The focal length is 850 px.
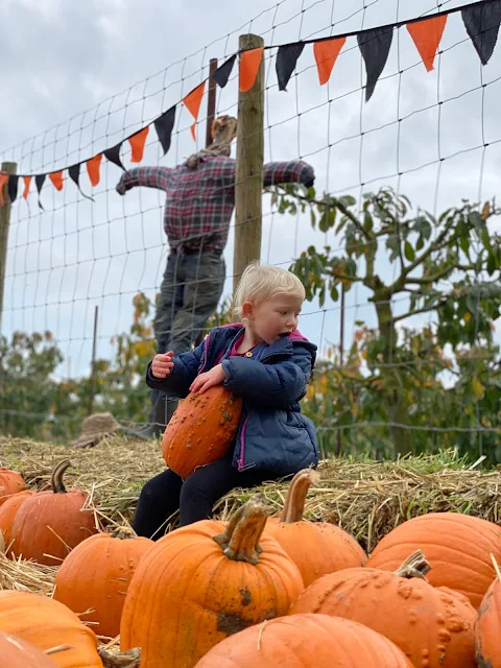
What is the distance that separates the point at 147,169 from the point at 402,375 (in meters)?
2.56

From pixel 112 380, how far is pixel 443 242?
22.7 ft

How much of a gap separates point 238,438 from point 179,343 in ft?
8.10

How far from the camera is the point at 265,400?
3029 mm

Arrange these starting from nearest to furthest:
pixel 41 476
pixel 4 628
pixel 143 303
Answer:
pixel 4 628, pixel 41 476, pixel 143 303

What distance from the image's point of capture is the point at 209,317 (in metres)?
5.66

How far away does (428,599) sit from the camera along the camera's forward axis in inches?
57.5

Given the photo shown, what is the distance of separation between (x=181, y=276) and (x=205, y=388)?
2770 millimetres

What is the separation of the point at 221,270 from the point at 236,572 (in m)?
4.22

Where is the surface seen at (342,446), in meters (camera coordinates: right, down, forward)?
(0.83, 1.01, 7.66)

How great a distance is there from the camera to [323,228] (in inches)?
267

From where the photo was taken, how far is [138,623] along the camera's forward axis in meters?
1.66

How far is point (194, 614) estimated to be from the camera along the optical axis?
1.59 m

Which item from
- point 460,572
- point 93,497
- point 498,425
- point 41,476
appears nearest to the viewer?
point 460,572

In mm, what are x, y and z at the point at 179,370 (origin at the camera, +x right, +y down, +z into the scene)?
(-281, 142, 3355)

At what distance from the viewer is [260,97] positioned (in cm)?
453

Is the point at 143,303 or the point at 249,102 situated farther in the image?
the point at 143,303

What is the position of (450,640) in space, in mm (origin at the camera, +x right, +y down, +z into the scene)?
(334, 512, 1427)

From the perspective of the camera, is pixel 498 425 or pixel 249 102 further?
pixel 498 425

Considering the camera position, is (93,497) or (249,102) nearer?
(93,497)

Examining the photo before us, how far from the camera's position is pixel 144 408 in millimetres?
11352

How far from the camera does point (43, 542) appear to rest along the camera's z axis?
118 inches

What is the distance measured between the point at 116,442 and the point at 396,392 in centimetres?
245
